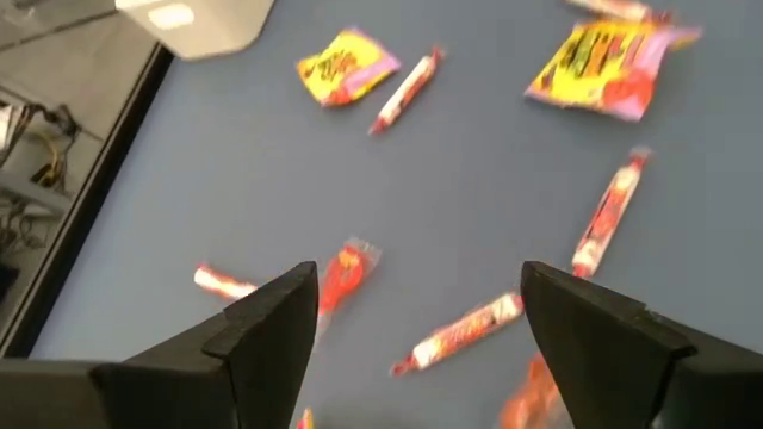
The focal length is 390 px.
Q1. Moving forward 0.5 m along where it's aimed, does the hand stay short of the yellow packet at <340, 73>?
A1. Nope.

Q2. Question for the scene: gripper goes 0.1 m ahead in its facing direction — is the wrapper at <597, 76> still beyond it?
A2. Yep.

Q3. Before approaching the yellow packet at <340, 73>, how far must I move horizontally and vertically to be lined up in m? Answer in a sentence.
A3. It needs 0.050 m to the left and 0.059 m up.

Q4. Left or right of the gripper: the wrapper at <597, 76>? Answer in a sentence.
A4. It's right for the wrapper at <597, 76>.

Q5. vertical offset of the wrapper at <597, 76> from the tool axis in the gripper frame in m? Tell me briefly.
A5. Target offset 0.057 m up.

